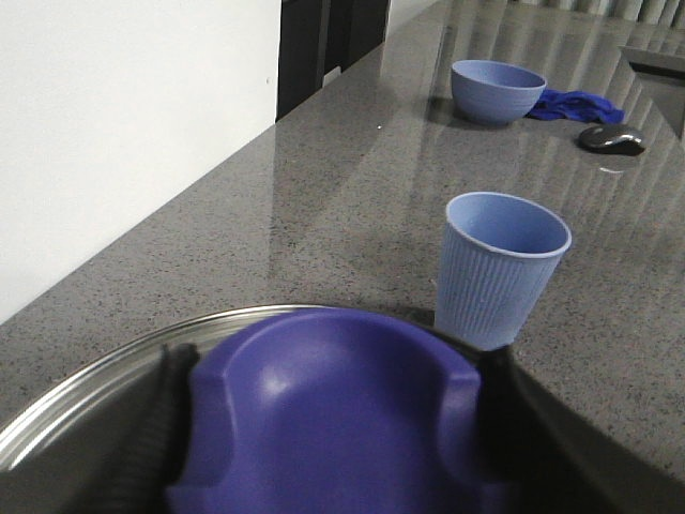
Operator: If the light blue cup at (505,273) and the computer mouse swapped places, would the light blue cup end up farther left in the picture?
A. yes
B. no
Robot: B
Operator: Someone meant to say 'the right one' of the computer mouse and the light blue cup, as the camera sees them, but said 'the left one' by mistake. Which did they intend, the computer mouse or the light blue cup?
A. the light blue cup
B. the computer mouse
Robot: B
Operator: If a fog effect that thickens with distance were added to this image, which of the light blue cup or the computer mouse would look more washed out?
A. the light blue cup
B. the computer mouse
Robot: B
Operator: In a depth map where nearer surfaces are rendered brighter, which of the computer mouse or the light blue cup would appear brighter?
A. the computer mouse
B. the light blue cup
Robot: B
